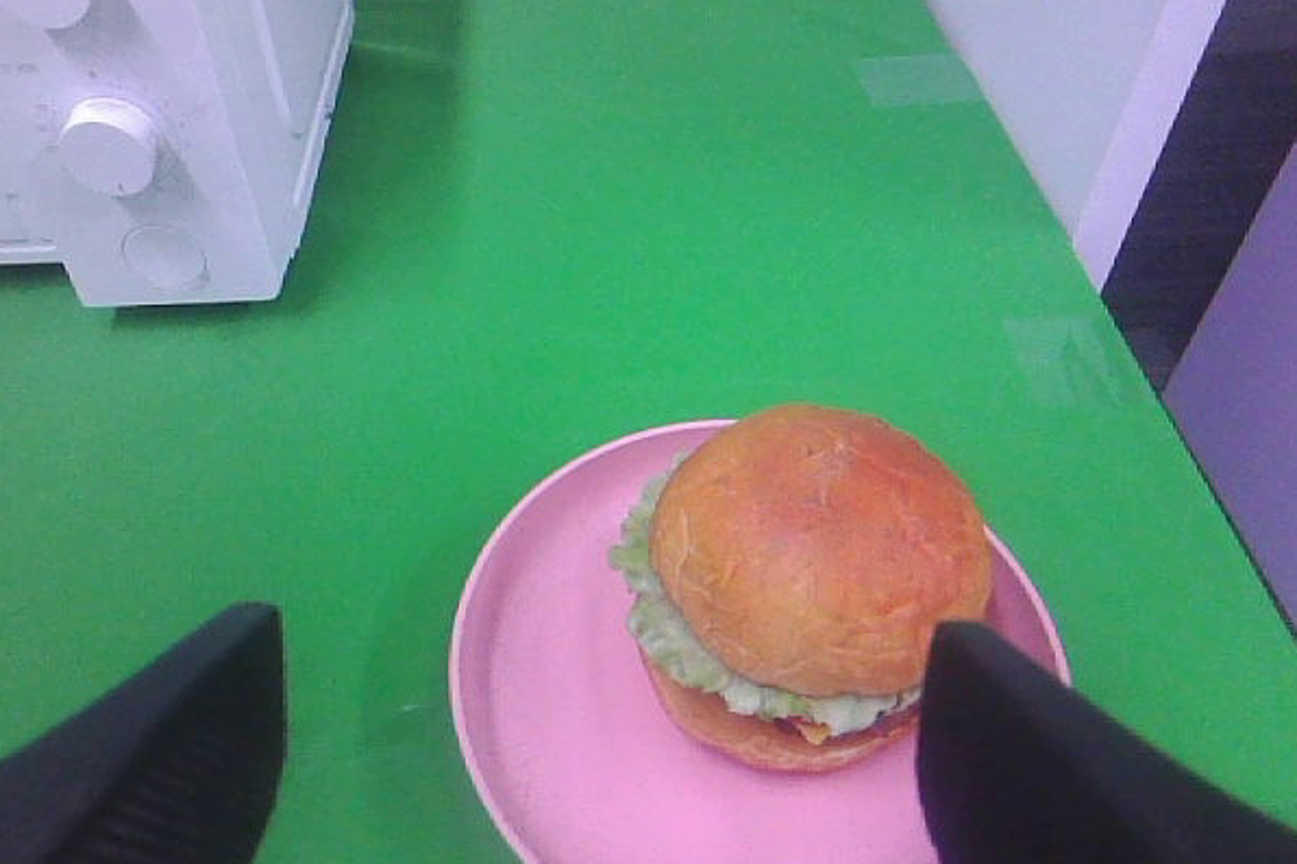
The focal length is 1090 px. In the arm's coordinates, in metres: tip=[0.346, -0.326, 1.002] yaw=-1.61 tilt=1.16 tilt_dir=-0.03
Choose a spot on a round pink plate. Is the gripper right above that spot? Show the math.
Round pink plate: at (571, 773)
Going straight down, the gripper lands: below the image
Error right in the image ~ -0.013 m
Error up in the image ~ 0.111 m
Image right, in the arm's axes = (cos(yaw), sin(yaw)) = (cos(-1.61), sin(-1.61)) = (-0.039, -0.999)
Image up, in the arm's axes = (-sin(yaw), cos(yaw)) = (0.999, -0.039)
Move = error right * image right + error up * image up = -0.013 * (-0.039, -0.999) + 0.111 * (0.999, -0.039) = (0.111, 0.009) m
New position = tip + move = (0.346, -0.326) + (0.111, 0.009) = (0.457, -0.317) m
Length of the move = sqrt(0.111**2 + 0.009**2) = 0.111 m
Lined up (within 0.02 m)? 0.111 >= 0.02, so no
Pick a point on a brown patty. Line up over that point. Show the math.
Brown patty: at (814, 573)
Going straight down, the gripper lands: below the image
Error right in the image ~ 0.059 m
Error up in the image ~ 0.123 m
Image right, in the arm's axes = (cos(yaw), sin(yaw)) = (cos(-1.61), sin(-1.61)) = (-0.039, -0.999)
Image up, in the arm's axes = (-sin(yaw), cos(yaw)) = (0.999, -0.039)
Move = error right * image right + error up * image up = 0.059 * (-0.039, -0.999) + 0.123 * (0.999, -0.039) = (0.121, -0.064) m
New position = tip + move = (0.346, -0.326) + (0.121, -0.064) = (0.467, -0.390) m
Length of the move = sqrt(0.121**2 + (-0.064)**2) = 0.137 m
Lined up before the move (within 0.02 m)? 0.137 >= 0.02, so no
